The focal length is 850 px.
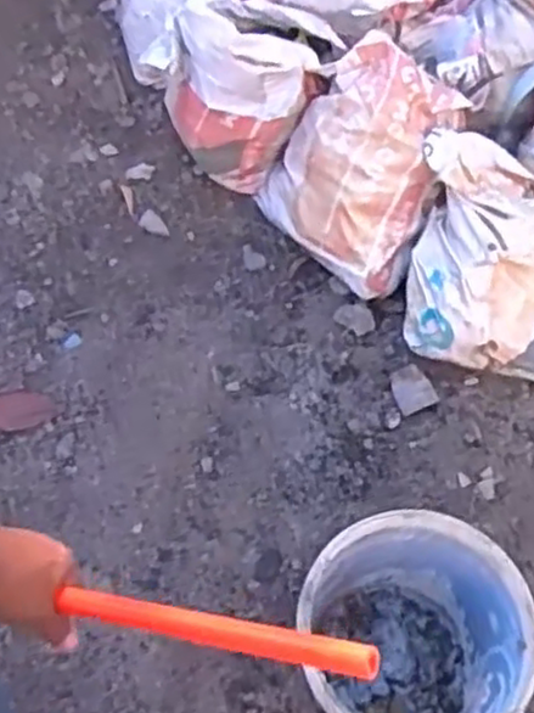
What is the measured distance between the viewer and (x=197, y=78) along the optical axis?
5.521ft

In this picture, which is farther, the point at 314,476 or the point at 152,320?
the point at 152,320

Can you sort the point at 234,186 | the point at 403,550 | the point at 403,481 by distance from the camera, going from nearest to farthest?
the point at 403,550, the point at 403,481, the point at 234,186

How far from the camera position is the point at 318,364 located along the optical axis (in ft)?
5.452

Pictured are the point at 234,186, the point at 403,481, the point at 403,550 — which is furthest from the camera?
the point at 234,186

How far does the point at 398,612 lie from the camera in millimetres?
1387

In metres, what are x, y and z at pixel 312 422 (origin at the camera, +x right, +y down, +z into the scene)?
(0.083, 0.122, 1.582)

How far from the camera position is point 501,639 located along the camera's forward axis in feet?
4.000

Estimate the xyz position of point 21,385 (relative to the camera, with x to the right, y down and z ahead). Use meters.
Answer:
(-0.476, 0.055, 1.645)

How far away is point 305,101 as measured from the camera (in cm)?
169.5

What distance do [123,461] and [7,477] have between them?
0.696 ft

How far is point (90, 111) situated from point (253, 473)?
98.2 centimetres

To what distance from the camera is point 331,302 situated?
1.726m

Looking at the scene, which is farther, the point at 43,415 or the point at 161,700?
the point at 43,415

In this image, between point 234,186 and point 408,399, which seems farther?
point 234,186

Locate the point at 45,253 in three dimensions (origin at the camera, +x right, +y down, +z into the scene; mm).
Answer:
(-470, -218, 1790)

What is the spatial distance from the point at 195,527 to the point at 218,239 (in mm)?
640

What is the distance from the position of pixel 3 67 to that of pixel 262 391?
1059 mm

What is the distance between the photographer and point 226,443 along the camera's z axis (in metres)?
1.576

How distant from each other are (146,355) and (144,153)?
0.524m

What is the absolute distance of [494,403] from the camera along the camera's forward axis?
1.568 m

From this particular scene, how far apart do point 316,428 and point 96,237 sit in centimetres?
65.2

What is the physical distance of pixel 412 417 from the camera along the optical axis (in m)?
1.569
